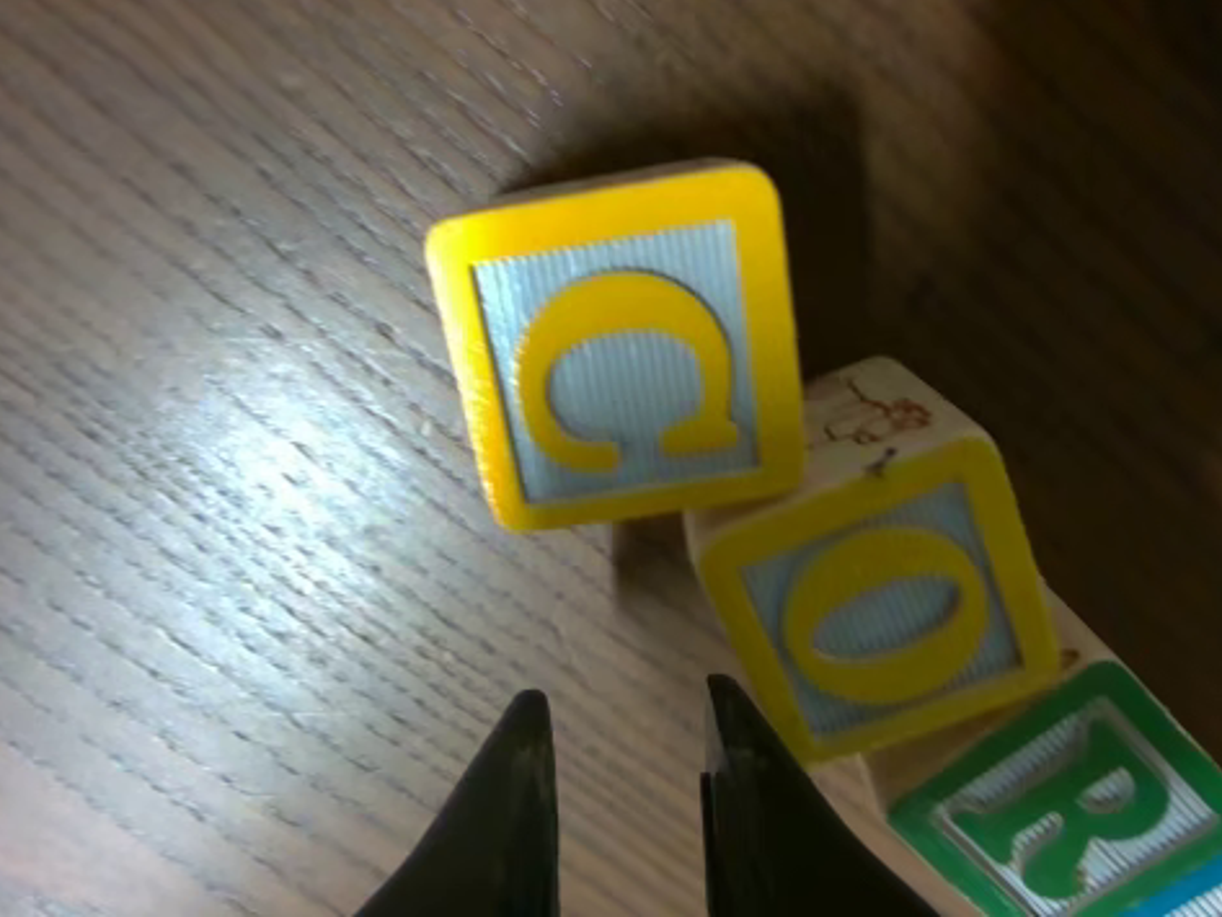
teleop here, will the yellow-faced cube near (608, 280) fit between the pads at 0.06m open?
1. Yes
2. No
1

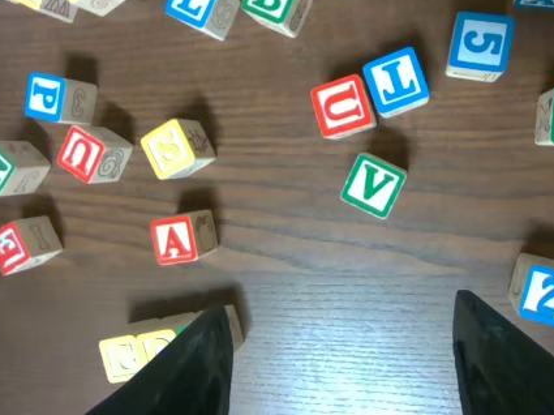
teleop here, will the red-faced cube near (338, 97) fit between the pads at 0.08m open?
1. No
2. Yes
2

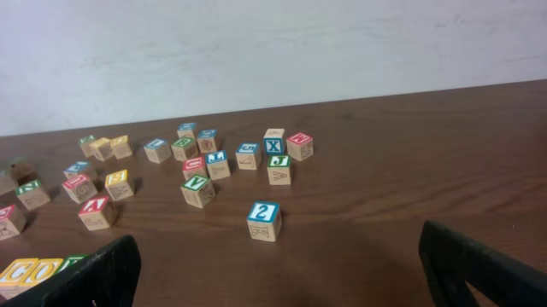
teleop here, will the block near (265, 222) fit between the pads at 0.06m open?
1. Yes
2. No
1

